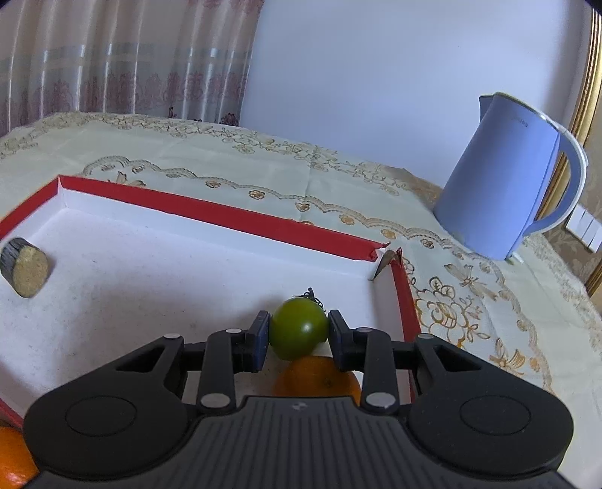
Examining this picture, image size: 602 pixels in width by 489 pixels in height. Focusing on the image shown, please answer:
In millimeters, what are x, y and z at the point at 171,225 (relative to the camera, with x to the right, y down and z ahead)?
(-103, -20, 212)

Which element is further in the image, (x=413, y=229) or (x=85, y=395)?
(x=413, y=229)

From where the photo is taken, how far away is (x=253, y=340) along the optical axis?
0.097 meters

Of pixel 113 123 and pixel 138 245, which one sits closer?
pixel 138 245

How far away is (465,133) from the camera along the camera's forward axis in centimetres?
77.6

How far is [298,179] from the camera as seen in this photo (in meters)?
0.369

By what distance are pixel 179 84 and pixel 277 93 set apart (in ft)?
1.297

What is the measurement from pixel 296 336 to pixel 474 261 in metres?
0.308

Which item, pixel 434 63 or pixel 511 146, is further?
pixel 434 63

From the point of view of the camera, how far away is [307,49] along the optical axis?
0.875m

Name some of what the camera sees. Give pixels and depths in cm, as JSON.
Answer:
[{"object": "blue kettle", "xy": [503, 188], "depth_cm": 29.9}, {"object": "red box", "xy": [211, 210], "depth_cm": 20.9}, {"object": "small green tomato", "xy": [298, 331], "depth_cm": 12.2}, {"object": "orange", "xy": [316, 379], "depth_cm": 10.5}]

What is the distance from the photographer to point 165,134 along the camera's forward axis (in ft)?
1.307

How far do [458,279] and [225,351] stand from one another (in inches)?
10.99

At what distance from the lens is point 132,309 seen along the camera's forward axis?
15.3cm

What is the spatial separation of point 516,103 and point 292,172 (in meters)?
0.334

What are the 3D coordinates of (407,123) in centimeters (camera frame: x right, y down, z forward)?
(38.0, -43.9, 85.9)

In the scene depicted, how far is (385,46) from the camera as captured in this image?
2.449ft

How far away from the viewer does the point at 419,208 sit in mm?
401
